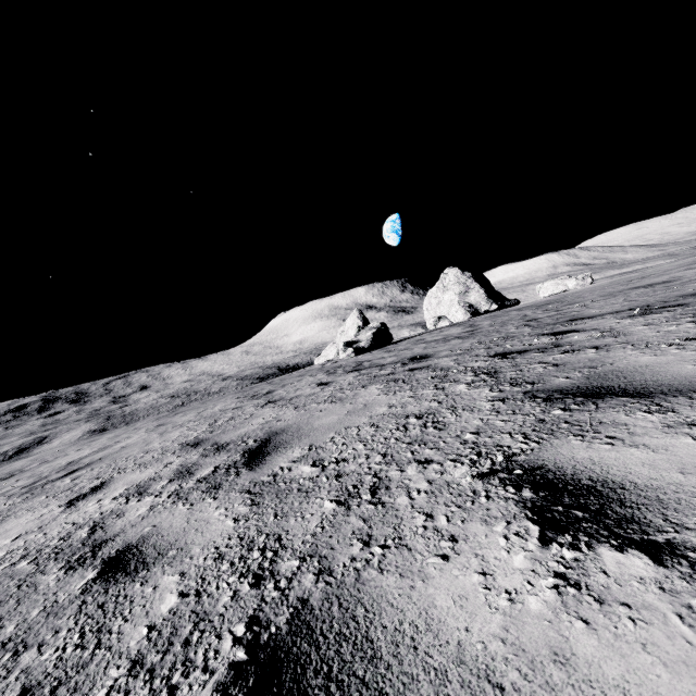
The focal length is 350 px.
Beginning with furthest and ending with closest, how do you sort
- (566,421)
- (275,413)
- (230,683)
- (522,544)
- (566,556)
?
(275,413)
(566,421)
(522,544)
(566,556)
(230,683)

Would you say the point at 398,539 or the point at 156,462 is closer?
the point at 398,539

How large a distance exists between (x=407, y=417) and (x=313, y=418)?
1316mm

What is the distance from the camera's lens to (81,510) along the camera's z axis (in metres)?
2.90

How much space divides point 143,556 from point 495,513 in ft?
5.45

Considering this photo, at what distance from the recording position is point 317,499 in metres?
1.80

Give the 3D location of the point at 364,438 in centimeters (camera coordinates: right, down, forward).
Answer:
(12, 66, 251)

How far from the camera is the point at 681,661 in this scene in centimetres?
69

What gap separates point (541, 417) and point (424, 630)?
1444 millimetres

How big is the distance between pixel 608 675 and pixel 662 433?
1.16 m

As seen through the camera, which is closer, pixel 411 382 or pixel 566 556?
pixel 566 556

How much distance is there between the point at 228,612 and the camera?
117 centimetres

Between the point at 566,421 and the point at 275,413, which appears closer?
the point at 566,421

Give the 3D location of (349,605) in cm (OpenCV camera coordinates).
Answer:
(0, 79, 106)

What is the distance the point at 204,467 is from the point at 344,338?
34206 mm

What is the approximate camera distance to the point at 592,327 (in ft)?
14.5

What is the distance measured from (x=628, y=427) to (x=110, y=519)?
3.17 meters

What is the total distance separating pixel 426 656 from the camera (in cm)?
84

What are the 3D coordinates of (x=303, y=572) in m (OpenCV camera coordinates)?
(-0.16, 0.82, 1.27)

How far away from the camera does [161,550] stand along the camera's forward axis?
1713mm

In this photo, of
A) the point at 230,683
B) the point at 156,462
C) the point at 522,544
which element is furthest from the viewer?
the point at 156,462

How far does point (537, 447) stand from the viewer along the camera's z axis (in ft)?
5.46

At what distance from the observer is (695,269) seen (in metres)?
8.24
